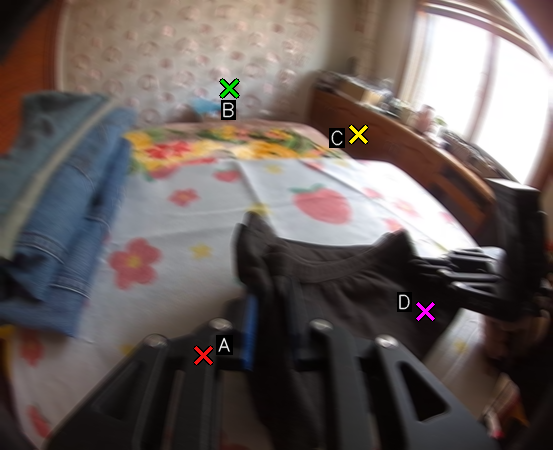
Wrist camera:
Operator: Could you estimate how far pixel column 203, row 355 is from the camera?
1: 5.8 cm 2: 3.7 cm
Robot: 1
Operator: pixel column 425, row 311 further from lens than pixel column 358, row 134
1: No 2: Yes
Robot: 1
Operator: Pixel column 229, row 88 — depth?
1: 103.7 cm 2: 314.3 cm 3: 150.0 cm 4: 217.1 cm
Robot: 3
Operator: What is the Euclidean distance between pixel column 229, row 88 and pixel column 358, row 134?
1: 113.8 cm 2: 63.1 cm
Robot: 1
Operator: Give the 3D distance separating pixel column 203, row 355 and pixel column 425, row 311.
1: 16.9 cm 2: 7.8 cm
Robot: 1
